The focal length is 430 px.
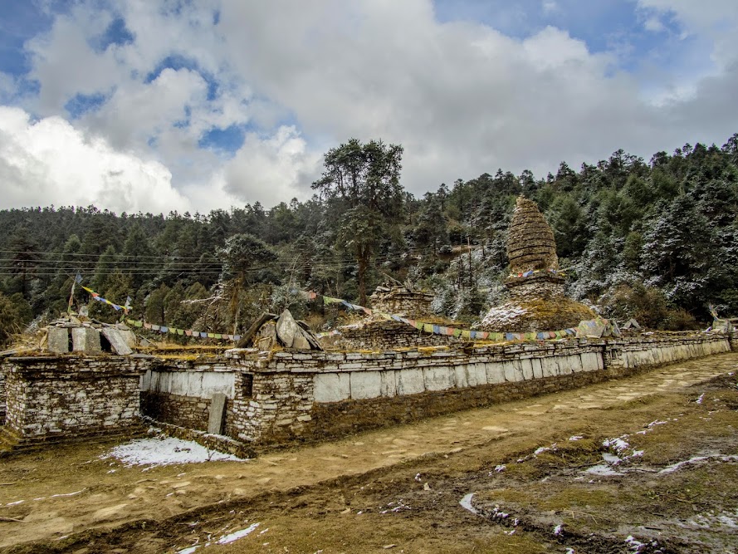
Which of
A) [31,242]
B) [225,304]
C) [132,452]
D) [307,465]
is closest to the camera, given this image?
[307,465]

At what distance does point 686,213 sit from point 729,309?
7.18 meters

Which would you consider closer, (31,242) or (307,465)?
(307,465)

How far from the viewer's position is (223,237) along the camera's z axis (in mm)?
62221

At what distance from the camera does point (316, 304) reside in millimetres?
43687

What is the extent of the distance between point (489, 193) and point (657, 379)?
61836 millimetres

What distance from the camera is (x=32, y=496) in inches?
213

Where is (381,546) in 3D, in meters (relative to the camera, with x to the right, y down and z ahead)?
(0.10, 2.25, 3.62)

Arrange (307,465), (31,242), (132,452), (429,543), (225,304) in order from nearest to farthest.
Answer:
1. (429,543)
2. (307,465)
3. (132,452)
4. (225,304)
5. (31,242)

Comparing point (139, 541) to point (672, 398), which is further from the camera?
point (672, 398)

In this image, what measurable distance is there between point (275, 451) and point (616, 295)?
1158 inches

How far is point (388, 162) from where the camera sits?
107 ft

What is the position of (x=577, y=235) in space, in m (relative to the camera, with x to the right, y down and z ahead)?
(21.97, -4.38, 46.72)

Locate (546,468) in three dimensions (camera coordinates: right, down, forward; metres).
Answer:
(2.18, 2.35, 5.43)

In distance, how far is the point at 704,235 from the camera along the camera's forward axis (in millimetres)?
30923

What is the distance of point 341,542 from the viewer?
147 inches

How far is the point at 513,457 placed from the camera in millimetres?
5917

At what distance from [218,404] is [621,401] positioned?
27.6 ft

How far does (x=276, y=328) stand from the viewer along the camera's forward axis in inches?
287

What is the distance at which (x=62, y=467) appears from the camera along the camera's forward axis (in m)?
6.79

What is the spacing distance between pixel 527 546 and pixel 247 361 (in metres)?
4.74

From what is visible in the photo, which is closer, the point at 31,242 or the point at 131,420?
the point at 131,420

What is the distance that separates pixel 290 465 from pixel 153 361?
4.42 metres
